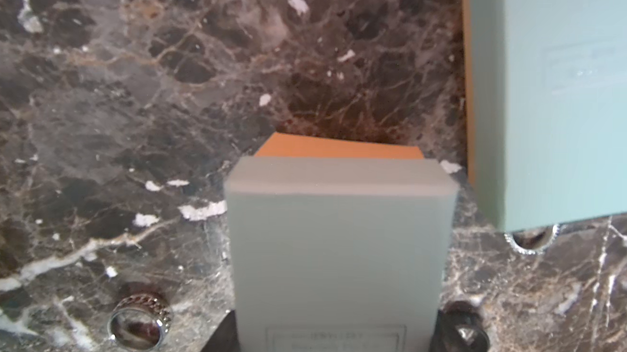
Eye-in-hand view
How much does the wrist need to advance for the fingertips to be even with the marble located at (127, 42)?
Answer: 1.4 in
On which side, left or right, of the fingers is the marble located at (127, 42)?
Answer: left
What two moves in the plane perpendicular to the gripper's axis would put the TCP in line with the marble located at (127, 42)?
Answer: 2.5 in left; 2.7 in up
